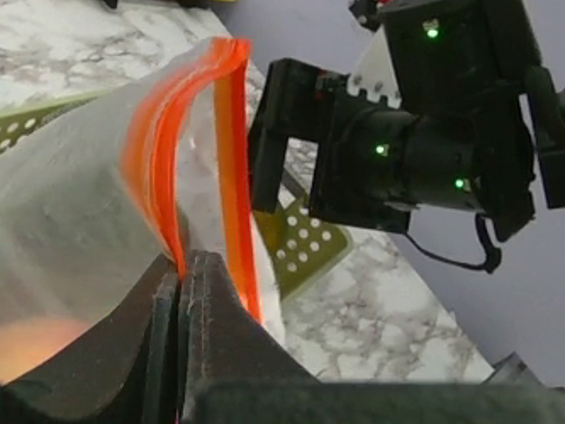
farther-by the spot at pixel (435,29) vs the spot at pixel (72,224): 175 mm
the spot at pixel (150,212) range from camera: 134 mm
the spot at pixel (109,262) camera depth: 156 mm
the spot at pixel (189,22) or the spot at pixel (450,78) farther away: the spot at pixel (189,22)
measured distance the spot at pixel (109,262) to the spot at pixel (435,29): 238 mm
